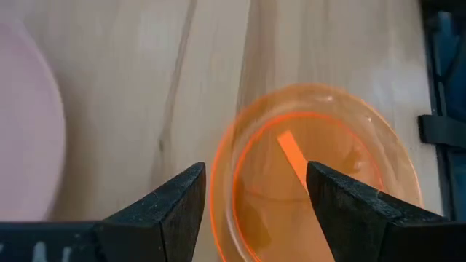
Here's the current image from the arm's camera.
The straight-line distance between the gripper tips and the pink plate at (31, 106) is 0.134 m.
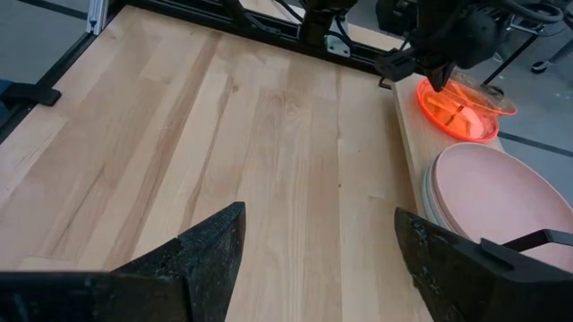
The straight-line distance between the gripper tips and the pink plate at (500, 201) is 0.384 m.
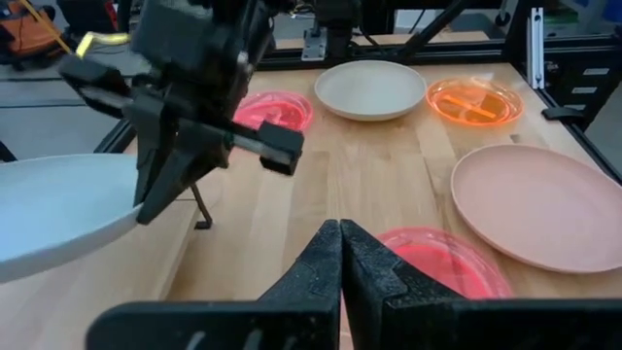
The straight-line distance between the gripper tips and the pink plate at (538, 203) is 0.379 m.
